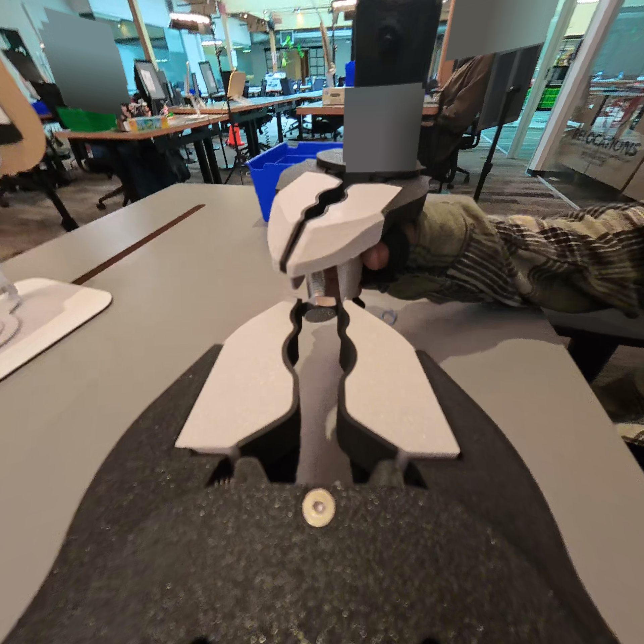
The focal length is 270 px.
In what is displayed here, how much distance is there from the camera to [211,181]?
306.4 cm

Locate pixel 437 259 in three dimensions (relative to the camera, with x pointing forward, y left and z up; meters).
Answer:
(0.224, -0.096, 0.052)

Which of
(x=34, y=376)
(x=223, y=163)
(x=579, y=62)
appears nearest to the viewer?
(x=34, y=376)

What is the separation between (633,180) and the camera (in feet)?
7.50

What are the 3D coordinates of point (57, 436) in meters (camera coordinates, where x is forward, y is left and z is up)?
(0.207, 0.202, -0.088)

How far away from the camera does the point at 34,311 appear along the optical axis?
1.047ft

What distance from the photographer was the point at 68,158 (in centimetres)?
402.1

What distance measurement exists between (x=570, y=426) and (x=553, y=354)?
0.260 feet

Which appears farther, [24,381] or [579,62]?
[579,62]

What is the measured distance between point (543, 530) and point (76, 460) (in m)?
0.27

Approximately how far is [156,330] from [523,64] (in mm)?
1874

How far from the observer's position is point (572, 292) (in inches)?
10.24

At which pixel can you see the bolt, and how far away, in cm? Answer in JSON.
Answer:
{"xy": [319, 284], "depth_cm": 12.3}

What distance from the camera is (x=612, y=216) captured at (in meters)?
0.24

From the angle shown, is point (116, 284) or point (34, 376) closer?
point (34, 376)

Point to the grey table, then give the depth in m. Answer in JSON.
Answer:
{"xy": [167, 331], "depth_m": 0.294}

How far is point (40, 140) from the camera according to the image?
283 mm

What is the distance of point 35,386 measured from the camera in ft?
0.80

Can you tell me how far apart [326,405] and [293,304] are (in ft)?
0.43
